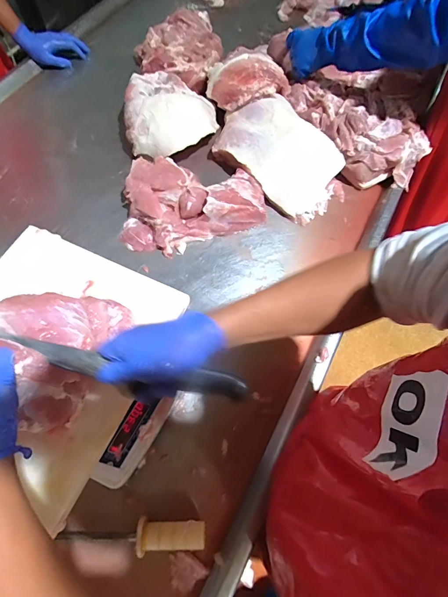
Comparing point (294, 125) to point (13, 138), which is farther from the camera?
point (13, 138)

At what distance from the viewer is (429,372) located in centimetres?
23.6

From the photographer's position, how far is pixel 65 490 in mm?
406

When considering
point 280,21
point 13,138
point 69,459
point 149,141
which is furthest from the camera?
point 280,21

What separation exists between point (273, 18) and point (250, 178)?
28.86 inches

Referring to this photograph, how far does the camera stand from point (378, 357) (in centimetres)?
146.5

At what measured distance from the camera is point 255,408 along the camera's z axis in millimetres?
611

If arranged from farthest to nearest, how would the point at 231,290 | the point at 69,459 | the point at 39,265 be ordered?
the point at 231,290 → the point at 39,265 → the point at 69,459

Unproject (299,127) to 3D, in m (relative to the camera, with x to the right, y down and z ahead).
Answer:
(0.185, -0.419, 0.811)

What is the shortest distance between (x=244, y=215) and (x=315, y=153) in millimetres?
253

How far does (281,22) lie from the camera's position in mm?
1105

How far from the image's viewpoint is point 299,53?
2.860ft

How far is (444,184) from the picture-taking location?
0.898 m

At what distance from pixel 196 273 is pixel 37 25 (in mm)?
1839

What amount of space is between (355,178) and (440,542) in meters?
0.802

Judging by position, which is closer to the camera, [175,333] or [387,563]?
[387,563]

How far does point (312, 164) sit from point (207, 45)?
0.477 meters

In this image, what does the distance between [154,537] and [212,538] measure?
9.3 cm

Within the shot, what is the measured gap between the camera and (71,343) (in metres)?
0.390

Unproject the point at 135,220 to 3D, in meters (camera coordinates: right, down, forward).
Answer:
(-0.204, -0.181, 0.760)

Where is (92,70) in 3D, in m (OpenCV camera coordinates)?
(-0.408, -0.706, 1.020)

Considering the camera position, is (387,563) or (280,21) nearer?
(387,563)

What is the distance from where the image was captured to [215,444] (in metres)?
0.588
